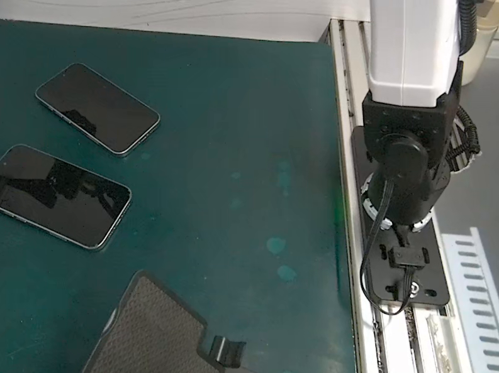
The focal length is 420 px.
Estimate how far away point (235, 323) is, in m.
0.361
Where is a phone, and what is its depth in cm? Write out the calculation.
Location: (36, 187)
Opposite edges: (38, 227), (66, 162)
Apparent span = sqrt((66 - 38)^2 + (227 - 162)^2) = 71 px
Physical span ≈ 7.0 cm
Depth = focal length * physical span / apparent span = 420 * 7.0 / 71 = 41.4 cm
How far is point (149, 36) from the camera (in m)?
0.585
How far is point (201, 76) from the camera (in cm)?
54.1
